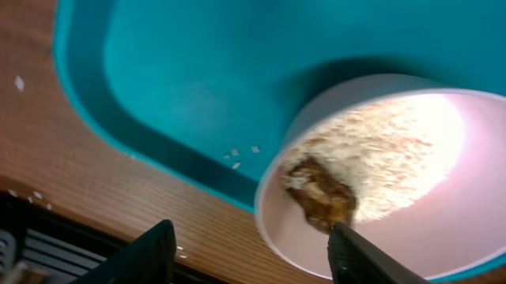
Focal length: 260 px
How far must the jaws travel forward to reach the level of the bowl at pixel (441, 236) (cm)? About 3.3 cm
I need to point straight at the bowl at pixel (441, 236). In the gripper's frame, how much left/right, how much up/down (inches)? Right 4.1 in; down 1.3 in
